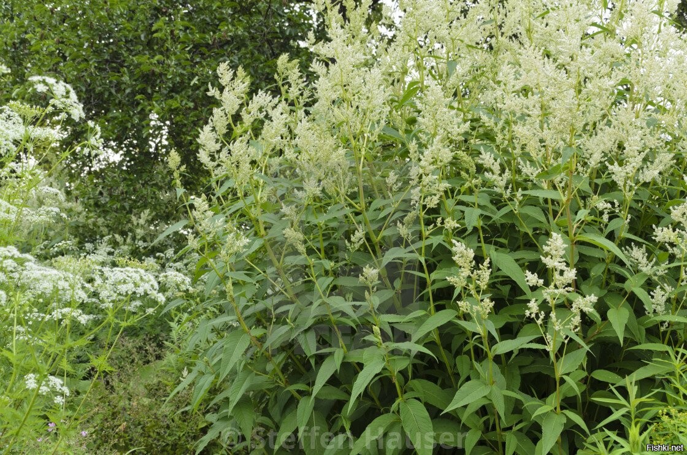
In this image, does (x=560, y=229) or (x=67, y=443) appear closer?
(x=560, y=229)

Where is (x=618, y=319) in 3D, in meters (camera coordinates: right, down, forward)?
(1.12, 0.37, 2.43)

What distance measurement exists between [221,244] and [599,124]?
79.1 inches

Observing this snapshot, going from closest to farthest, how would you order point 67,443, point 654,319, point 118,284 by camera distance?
point 654,319 → point 118,284 → point 67,443

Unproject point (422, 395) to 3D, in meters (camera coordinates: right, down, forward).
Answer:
(0.35, 0.75, 2.68)

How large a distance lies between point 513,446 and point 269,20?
18.6 ft

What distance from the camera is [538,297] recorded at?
103 inches

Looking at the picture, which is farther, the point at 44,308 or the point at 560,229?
the point at 44,308

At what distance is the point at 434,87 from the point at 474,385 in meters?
1.28

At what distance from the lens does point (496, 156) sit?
3150 mm

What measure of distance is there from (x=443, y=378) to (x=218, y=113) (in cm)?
169

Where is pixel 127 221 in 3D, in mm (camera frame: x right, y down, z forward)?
(-2724, -81, 7535)

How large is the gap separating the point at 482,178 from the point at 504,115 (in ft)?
1.23

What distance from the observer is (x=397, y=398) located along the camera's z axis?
269cm

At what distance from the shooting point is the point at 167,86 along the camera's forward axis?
6824 mm

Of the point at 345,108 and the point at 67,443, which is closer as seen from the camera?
the point at 345,108

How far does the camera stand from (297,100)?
3883 millimetres

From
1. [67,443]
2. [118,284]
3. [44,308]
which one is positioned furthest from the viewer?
[44,308]

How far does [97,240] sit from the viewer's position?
7.34 metres

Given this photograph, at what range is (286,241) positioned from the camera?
3.24 metres

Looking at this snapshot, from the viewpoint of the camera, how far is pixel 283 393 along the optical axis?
301 cm

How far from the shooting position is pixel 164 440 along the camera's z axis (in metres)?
4.18

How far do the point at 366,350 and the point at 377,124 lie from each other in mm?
1344
